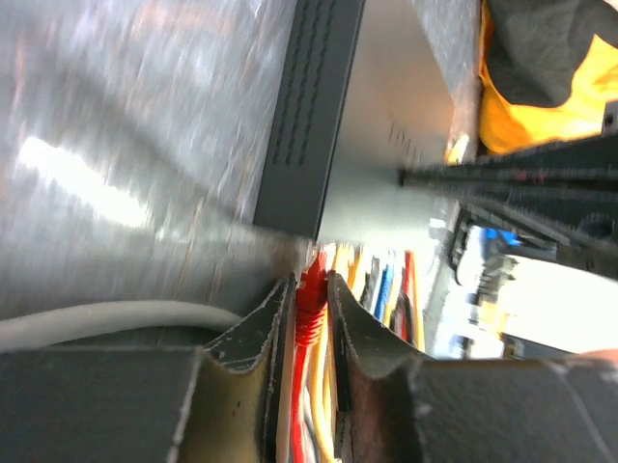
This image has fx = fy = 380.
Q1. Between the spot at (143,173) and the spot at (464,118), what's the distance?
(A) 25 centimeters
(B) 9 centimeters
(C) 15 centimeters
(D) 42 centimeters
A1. D

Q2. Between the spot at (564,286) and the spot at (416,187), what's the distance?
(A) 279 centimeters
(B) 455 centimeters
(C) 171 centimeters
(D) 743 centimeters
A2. B

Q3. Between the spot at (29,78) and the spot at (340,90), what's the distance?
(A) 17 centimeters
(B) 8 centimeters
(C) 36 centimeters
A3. B

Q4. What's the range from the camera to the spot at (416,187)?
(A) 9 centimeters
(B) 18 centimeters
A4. B

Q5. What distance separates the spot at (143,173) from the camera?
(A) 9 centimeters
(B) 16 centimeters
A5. A

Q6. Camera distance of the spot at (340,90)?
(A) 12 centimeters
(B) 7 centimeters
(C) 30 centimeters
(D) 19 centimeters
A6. A

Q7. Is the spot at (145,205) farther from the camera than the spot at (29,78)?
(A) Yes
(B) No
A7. A

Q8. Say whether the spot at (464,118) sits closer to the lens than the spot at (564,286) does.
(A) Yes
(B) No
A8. A

